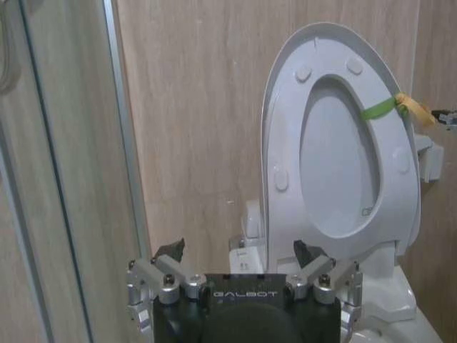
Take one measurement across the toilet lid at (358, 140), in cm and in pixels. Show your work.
Physical size ≈ 37.1 cm
Edges: (261, 148), (412, 136)
Size in the image = √((412 - 261)² + (148 - 136)²) = 151 px
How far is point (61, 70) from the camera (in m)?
0.54
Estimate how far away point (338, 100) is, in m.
0.61
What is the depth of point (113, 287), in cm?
72.5
